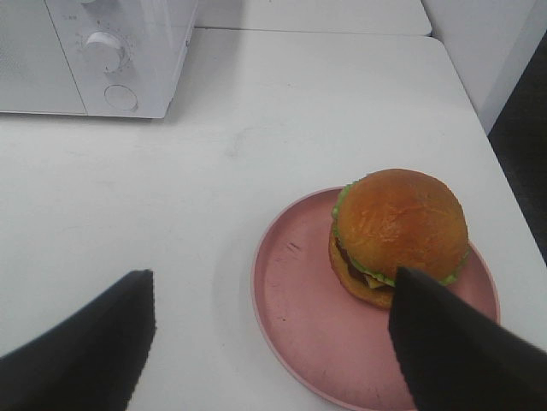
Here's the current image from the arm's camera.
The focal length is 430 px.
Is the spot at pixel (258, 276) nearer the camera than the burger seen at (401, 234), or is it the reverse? the burger seen at (401, 234)
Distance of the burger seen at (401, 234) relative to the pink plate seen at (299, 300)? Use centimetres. 10.9 cm
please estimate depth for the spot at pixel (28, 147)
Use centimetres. 48.3 cm
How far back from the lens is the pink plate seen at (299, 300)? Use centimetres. 36.5 cm
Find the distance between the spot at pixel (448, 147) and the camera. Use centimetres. 50.8 cm
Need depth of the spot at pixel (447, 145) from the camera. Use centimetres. 51.0 cm
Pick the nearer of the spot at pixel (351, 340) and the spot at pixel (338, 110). the spot at pixel (351, 340)
